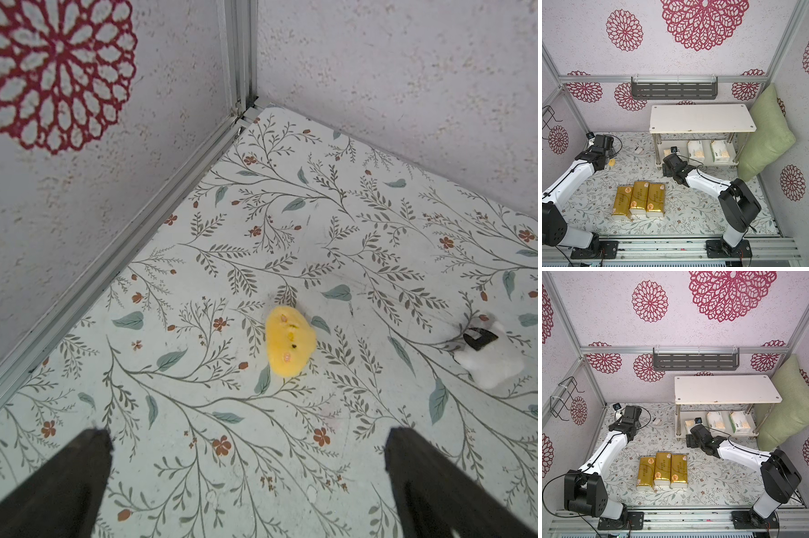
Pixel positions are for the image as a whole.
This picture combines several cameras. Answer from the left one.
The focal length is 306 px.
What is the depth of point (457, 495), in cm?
6.4
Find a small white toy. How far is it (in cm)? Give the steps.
Pixel: (485, 358)
Endpoints: (466, 369), (509, 340)
Size in pixels = sqrt((509 - 466)^2 + (369 - 340)^2) = 52 px
Real size: about 4.6 cm
Distance from the camera = focal length * real size / size in pixels = 306 * 4.6 / 52 = 27.1 cm
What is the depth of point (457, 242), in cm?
35.4
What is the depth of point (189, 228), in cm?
37.2
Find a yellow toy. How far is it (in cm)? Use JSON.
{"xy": [288, 349], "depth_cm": 28.2}
